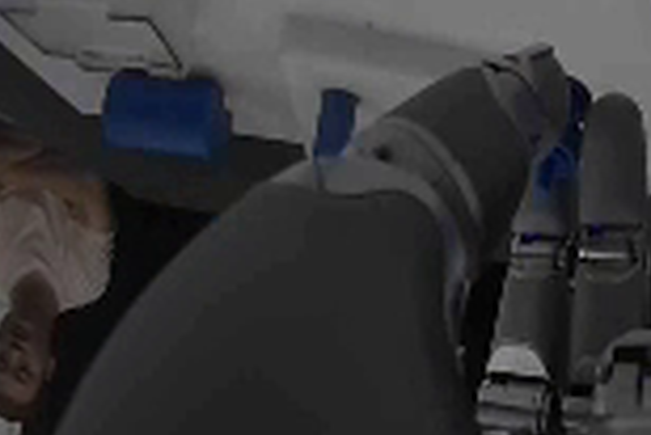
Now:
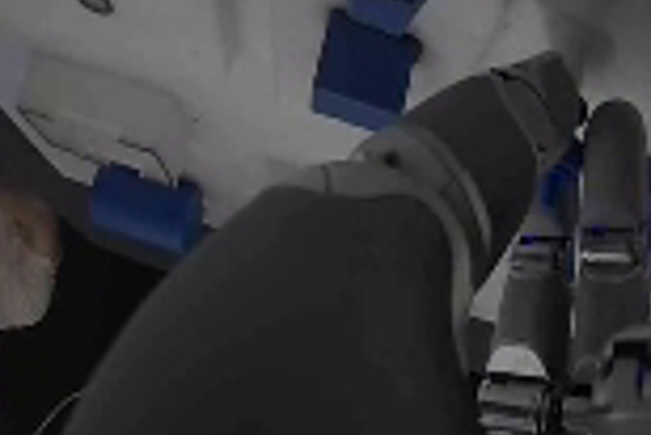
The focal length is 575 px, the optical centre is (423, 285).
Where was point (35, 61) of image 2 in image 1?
out of view
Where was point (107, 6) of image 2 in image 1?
out of view
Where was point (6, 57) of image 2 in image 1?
out of view
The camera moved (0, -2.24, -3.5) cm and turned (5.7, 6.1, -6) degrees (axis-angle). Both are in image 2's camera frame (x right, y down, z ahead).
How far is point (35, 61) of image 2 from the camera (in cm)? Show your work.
In image 1: out of view, so can't triangulate
Depth by eye ≈ 18.9 cm
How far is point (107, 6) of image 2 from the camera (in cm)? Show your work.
In image 1: out of view, so can't triangulate
Depth by eye ≈ 13.6 cm
